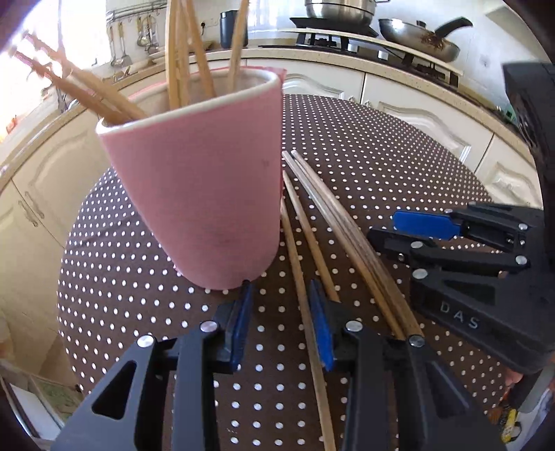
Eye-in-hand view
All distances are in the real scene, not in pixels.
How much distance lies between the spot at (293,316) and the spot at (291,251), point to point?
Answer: Just about 1.9 inches.
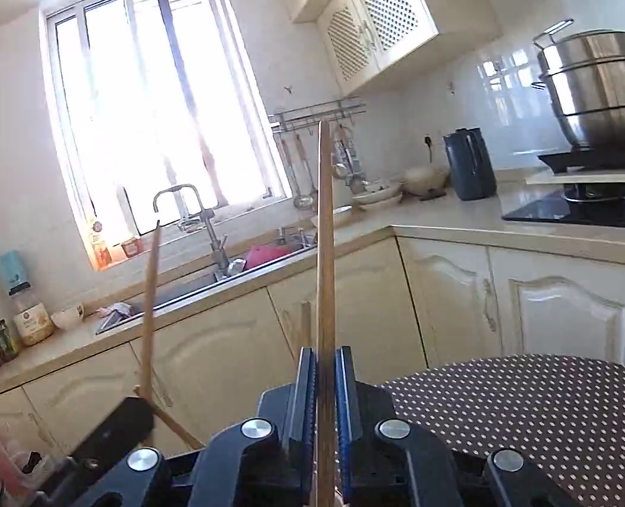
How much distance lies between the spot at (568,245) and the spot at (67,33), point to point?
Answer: Just about 88.4 inches.
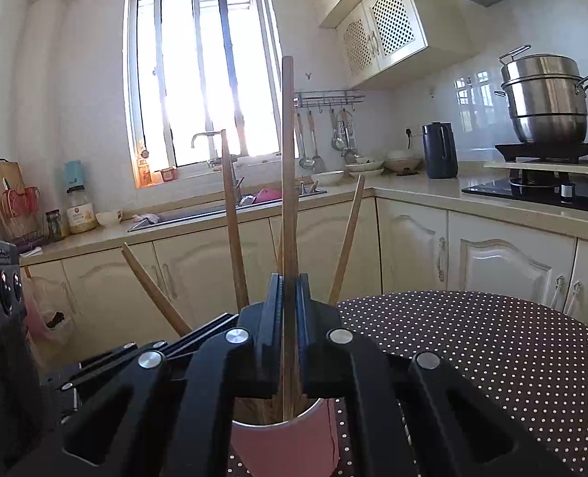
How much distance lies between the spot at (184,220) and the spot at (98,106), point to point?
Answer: Just about 40.7 inches.
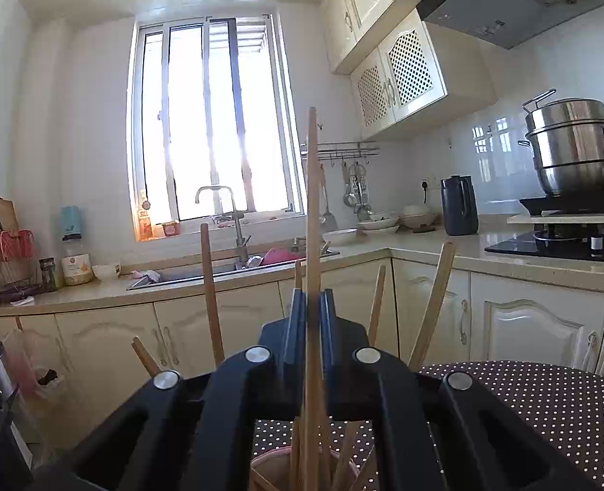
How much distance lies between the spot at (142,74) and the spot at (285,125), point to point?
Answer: Just about 39.2 inches.
